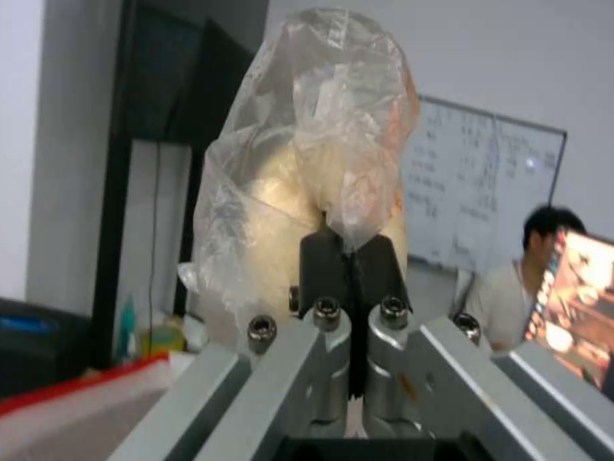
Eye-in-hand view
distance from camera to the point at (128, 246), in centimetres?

105.8

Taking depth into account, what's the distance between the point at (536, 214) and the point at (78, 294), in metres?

1.987

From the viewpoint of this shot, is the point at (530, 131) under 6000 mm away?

yep

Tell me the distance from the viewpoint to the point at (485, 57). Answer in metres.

2.587

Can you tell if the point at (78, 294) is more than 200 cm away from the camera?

nope

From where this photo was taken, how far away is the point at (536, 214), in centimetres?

166.2

